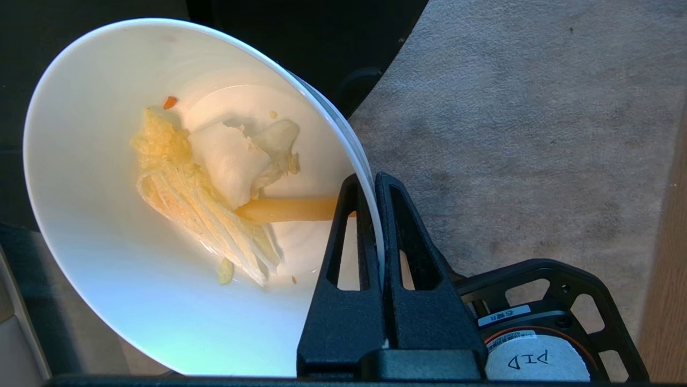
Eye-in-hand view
**Question:** distance camera pixel [636, 128]
I need it in m.
**Answer:** 0.668 meters

**Question:** distance camera the grey carpet at [510, 134]
I need it in m.
**Answer:** 0.715 meters

**Question:** distance camera pixel [502, 193]
I need it in m.
**Answer:** 0.759 meters

**Question:** distance camera pixel [328, 90]
I need it in m.
**Answer:** 0.324 meters

**Question:** distance camera pixel [435, 145]
I need it in m.
**Answer:** 0.750 meters

**Question:** distance camera pixel [517, 155]
I need it in m.
**Answer:** 0.725 meters

**Question:** What distance separates pixel [560, 111] from the camera (m)?
**Answer:** 0.684 meters

